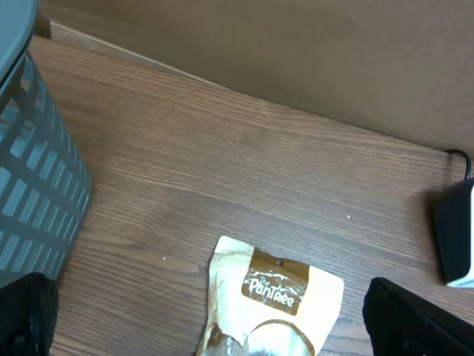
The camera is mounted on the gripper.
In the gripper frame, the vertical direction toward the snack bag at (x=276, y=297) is down.
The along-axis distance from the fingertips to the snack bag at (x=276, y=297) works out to 7.6 in.
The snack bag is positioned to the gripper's right.
